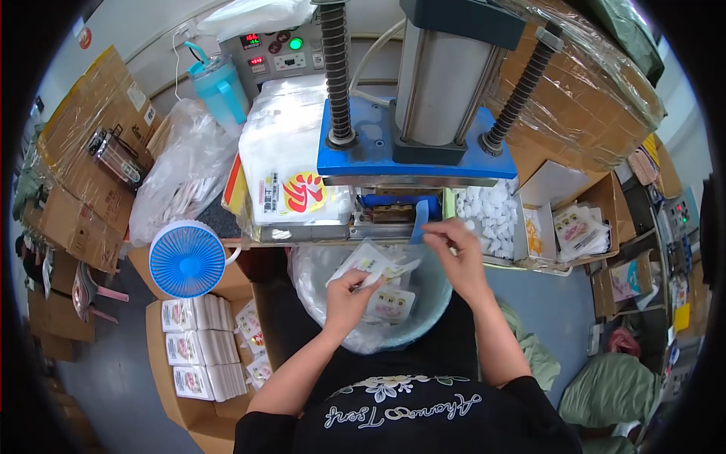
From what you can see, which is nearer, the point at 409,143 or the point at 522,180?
the point at 409,143

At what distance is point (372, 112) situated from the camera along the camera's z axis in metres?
0.26

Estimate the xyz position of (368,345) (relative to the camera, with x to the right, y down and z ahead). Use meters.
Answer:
(0.003, 0.250, 0.462)

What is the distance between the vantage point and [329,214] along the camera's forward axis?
0.43 metres

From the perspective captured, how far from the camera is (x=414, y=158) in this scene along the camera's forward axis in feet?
0.75

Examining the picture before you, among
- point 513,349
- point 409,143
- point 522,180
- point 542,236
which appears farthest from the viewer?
point 542,236

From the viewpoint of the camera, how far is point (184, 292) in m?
0.34

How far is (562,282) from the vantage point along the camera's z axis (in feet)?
3.90

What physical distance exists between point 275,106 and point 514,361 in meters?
0.66

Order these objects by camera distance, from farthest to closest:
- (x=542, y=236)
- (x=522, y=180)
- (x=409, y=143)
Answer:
(x=542, y=236), (x=522, y=180), (x=409, y=143)

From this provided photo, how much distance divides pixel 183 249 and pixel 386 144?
15.39 inches

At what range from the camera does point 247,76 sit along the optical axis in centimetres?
42.6

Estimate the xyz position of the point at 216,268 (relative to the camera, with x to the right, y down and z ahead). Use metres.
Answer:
(-0.308, 0.077, 0.399)

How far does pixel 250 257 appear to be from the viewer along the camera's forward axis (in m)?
0.74

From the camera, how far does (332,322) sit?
1.087ft

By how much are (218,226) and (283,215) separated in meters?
0.19

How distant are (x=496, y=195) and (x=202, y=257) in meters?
0.60

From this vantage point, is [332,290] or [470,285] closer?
[470,285]

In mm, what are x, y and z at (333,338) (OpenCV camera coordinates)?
(-50, 163, 322)

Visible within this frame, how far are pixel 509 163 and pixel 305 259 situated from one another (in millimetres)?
481

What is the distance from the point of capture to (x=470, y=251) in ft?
0.97

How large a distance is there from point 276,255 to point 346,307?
20.32 inches
